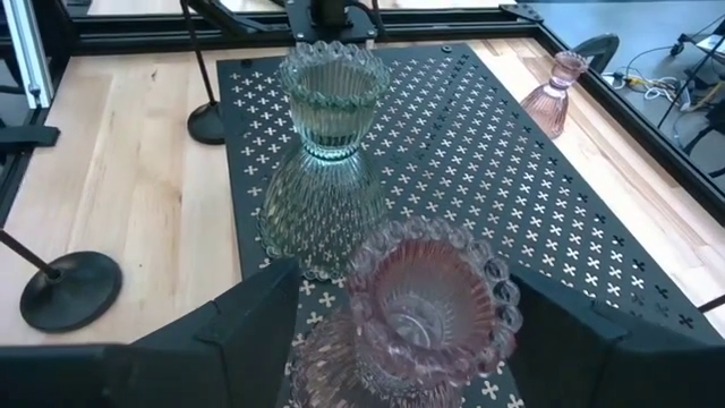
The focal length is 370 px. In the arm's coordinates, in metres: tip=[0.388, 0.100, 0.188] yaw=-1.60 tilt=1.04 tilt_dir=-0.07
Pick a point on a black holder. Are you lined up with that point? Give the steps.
Black holder: at (71, 290)
Going straight down, the gripper lands at: (395, 268)
Error right in the image ≈ -0.221 m
Error up in the image ≈ 0.074 m, ignoring height (the point only appears below the landing spot because of the viewpoint)
Image right, in the arm's axes = (cos(yaw), sin(yaw)) = (cos(-1.60), sin(-1.60)) = (-0.029, -1.000)
Image up, in the arm's axes = (-sin(yaw), cos(yaw)) = (1.000, -0.029)
Move = error right × image right + error up × image up = -0.221 × (-0.029, -1.000) + 0.074 × (1.000, -0.029) = (0.080, 0.219) m
Target = tip + move = (0.388, 0.100) + (0.080, 0.219) = (0.468, 0.319) m
Distance to move = √(0.080² + 0.219²) = 0.233 m
Lined up (within 0.02 m)? 0.233 ≥ 0.02, so no
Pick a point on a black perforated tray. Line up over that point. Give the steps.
Black perforated tray: at (477, 171)
Going straight down, the gripper lands at: (395, 268)
Error right in the image ≈ 0.069 m
Error up in the image ≈ 0.110 m
Image right, in the arm's axes = (cos(yaw), sin(yaw)) = (cos(-1.60), sin(-1.60)) = (-0.029, -1.000)
Image up, in the arm's axes = (-sin(yaw), cos(yaw)) = (1.000, -0.029)
Move = error right × image right + error up × image up = 0.069 × (-0.029, -1.000) + 0.110 × (1.000, -0.029) = (0.108, -0.072) m
Target = tip + move = (0.388, 0.100) + (0.108, -0.072) = (0.496, 0.028) m
Distance to move = √(0.108² + (-0.072)²) = 0.130 m
Lined up before the move (within 0.02 m)? 0.130 ≥ 0.02, so no
